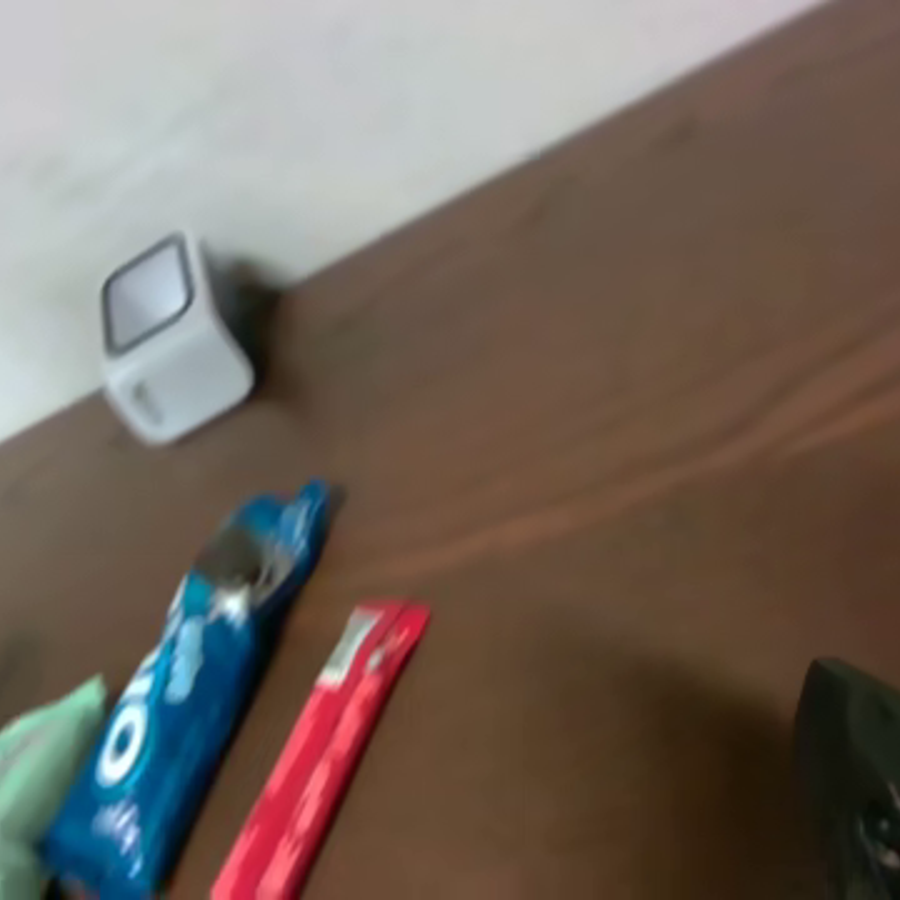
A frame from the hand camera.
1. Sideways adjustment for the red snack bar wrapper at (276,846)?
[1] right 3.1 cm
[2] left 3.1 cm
2
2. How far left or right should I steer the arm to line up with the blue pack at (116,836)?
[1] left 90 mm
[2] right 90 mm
1
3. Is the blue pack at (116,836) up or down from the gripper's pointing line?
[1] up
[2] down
2
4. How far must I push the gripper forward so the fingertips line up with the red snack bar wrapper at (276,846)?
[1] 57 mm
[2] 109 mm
2
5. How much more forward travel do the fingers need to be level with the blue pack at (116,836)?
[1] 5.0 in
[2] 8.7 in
1
